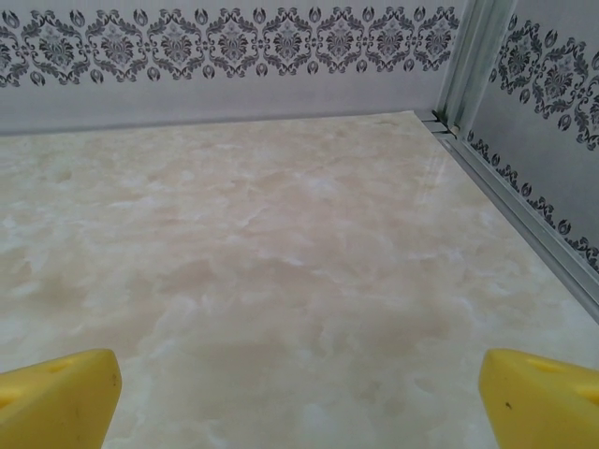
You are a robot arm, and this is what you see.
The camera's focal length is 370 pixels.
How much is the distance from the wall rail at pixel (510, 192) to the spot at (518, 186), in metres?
About 0.014 m.
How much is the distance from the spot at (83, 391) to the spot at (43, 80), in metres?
About 0.434 m.
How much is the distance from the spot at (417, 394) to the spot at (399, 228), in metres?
About 0.137 m.
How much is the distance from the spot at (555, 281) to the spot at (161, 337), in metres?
About 0.279 m.
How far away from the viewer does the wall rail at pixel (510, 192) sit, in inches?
16.0 in.
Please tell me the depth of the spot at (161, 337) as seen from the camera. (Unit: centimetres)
Looks like 21.7 cm.
